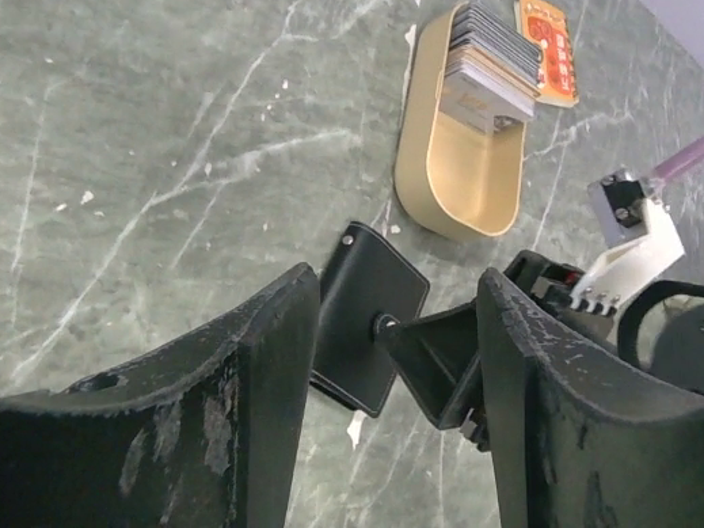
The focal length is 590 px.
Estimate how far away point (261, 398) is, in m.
0.097
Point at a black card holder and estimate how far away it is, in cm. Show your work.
Pixel: (376, 287)
Edges: (330, 397), (389, 245)
Apparent size = sqrt((389 - 330)^2 + (397 - 245)^2) = 163 px
Actual size: about 10.8 cm
Distance = focal length * actual size / apparent size = 590 * 10.8 / 163 = 39.1 cm
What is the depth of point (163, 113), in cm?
33.2
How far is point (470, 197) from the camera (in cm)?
48.9
